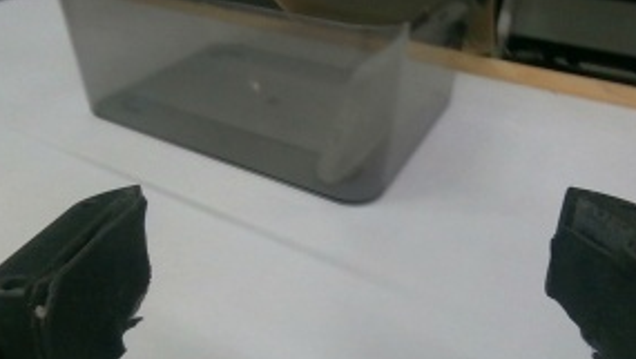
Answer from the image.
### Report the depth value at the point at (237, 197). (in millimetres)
268

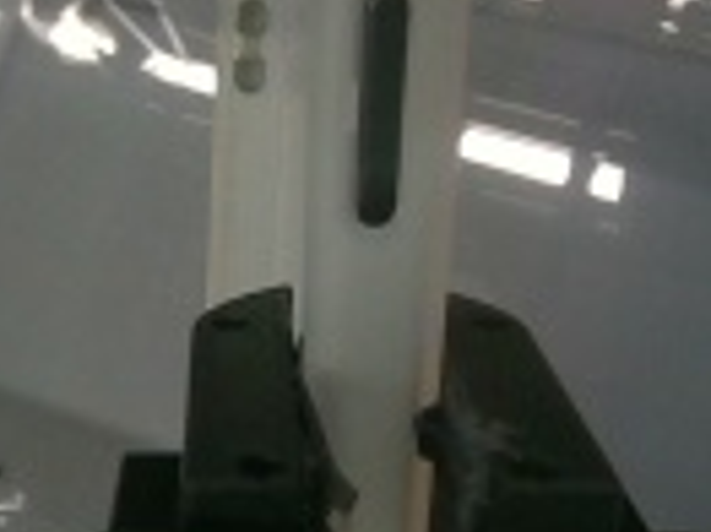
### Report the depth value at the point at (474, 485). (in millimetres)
78

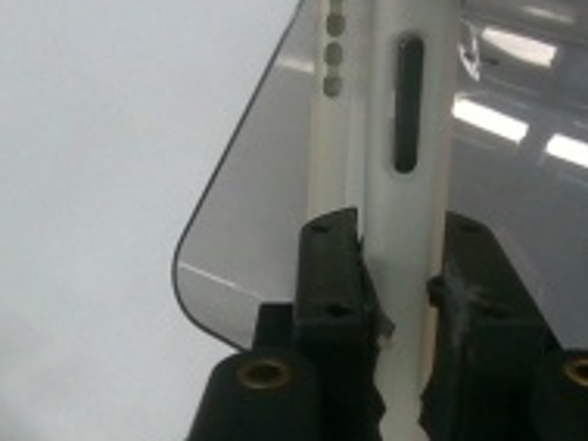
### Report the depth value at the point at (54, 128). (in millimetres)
382

